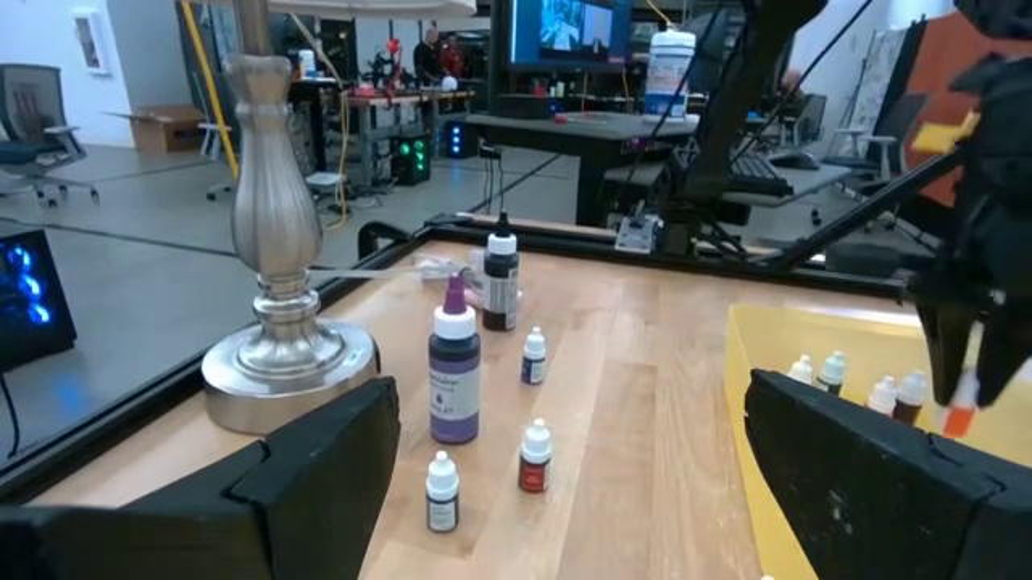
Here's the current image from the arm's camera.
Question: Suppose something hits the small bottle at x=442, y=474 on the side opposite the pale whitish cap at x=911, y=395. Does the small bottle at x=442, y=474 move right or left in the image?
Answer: right

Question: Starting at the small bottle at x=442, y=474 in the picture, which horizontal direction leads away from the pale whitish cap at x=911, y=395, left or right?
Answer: left

